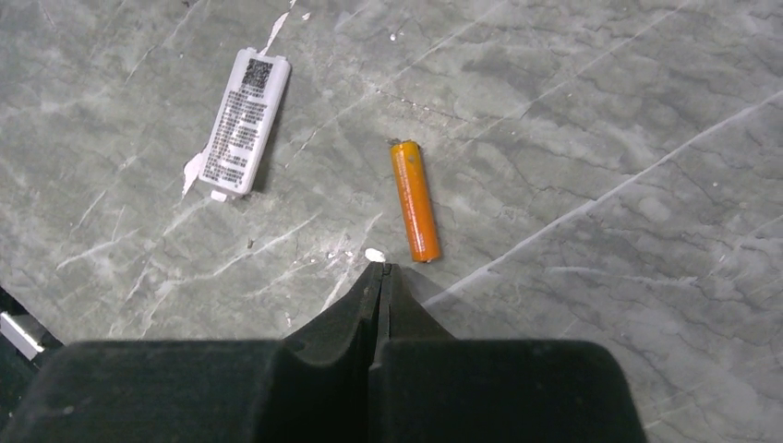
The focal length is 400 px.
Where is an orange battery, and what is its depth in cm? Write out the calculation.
Position in the image: (406, 156)
Opposite edges: (403, 142), (427, 261)
Size in the image = √((427 - 403)² + (261 - 142)²) = 121 px
Real size ≈ 4.3 cm
Distance from the camera = focal length × real size / size in the image = 400 × 4.3 / 121 = 14.2 cm
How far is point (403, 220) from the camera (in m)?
0.152
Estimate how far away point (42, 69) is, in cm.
18.7
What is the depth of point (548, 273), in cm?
14.1
